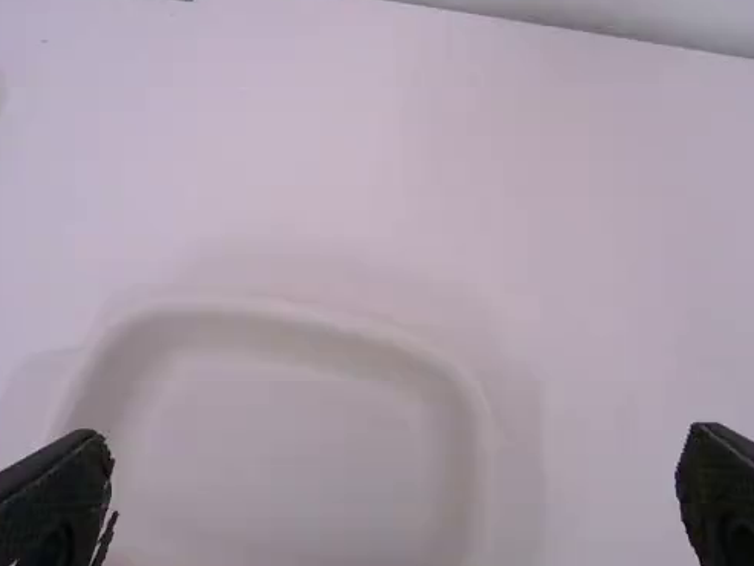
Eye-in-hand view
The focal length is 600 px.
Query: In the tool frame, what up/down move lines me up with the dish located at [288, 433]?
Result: Down: 5.6 inches.
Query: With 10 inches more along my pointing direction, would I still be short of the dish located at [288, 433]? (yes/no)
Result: No.
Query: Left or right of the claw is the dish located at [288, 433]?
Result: Left.
